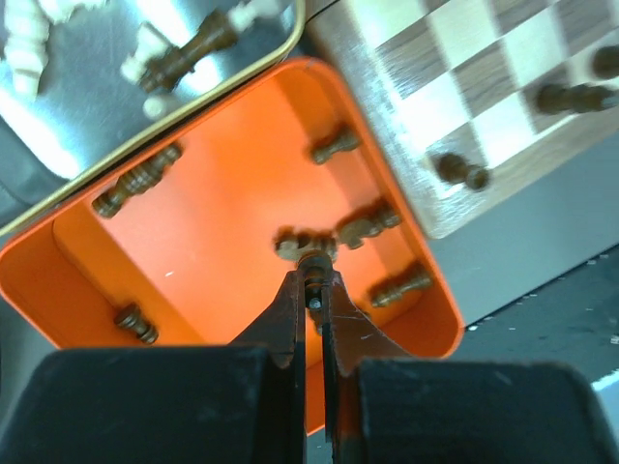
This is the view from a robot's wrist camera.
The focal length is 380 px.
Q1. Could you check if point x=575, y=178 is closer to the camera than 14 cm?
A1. No.

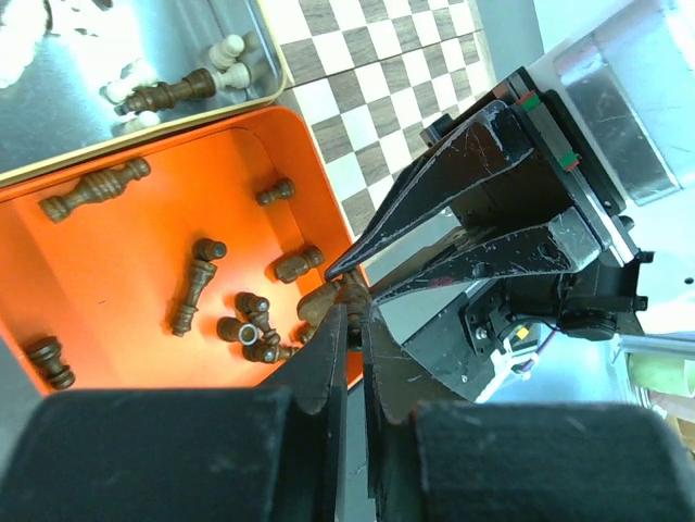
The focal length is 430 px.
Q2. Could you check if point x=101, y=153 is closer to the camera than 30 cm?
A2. Yes.

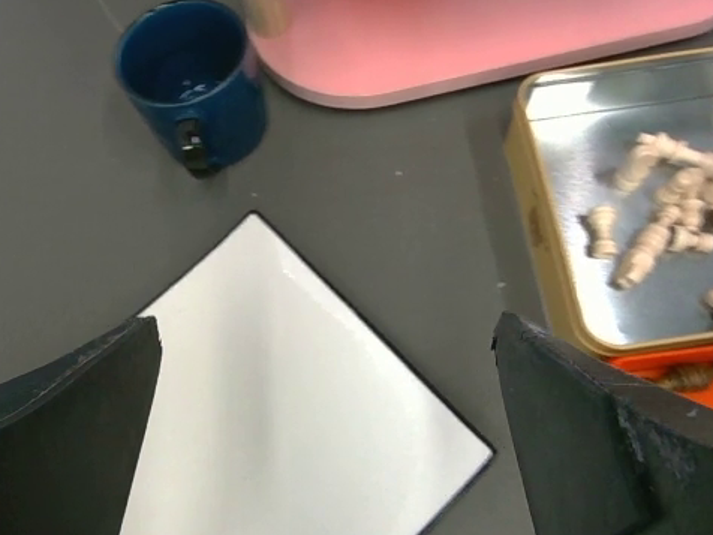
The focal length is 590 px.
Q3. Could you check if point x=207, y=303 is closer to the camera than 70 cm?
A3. Yes.

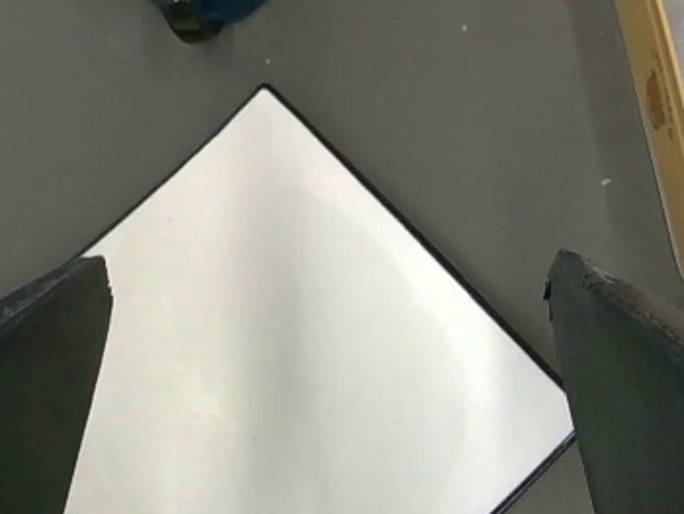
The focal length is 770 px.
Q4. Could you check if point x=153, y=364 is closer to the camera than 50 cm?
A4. Yes.

